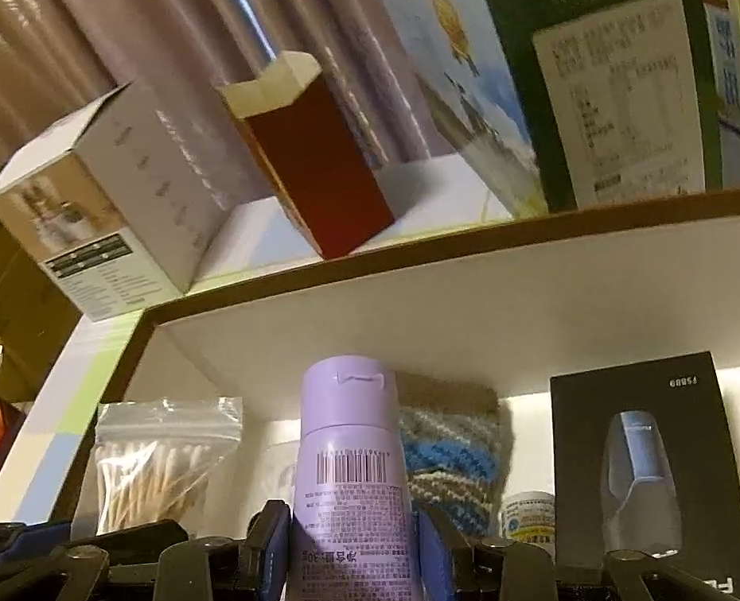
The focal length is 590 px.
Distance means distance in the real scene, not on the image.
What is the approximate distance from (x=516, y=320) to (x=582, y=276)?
0.041 meters

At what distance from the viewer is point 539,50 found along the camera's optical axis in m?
0.261

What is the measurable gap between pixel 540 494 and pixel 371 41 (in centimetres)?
118.4

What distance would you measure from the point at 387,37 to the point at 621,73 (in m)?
1.039

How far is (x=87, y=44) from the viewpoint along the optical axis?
125.8 cm

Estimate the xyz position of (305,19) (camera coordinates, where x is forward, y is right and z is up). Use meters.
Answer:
(1.183, -0.133, 0.613)

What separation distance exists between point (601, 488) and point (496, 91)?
207 mm

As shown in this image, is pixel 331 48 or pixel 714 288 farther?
pixel 331 48

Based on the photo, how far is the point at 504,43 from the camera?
0.845ft

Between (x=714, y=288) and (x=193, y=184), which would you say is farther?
(x=193, y=184)

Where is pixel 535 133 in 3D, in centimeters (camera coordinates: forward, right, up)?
(29.0, 8.4, 8.7)

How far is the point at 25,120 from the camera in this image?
4.945ft

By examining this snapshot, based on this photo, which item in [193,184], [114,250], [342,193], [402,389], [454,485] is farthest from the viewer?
[193,184]

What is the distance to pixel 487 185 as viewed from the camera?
18.37 inches

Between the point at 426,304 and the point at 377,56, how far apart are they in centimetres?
112.2

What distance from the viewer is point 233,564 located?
3.75 inches

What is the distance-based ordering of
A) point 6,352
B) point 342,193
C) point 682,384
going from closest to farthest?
1. point 682,384
2. point 342,193
3. point 6,352

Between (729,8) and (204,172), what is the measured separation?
135.2 cm

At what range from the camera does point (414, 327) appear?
0.947 ft

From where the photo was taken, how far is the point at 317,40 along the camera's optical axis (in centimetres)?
122.1

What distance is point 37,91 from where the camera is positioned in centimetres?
141.1

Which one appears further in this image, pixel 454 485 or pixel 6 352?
pixel 6 352

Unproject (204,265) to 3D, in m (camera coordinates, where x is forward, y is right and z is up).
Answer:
(0.561, -0.160, 0.036)
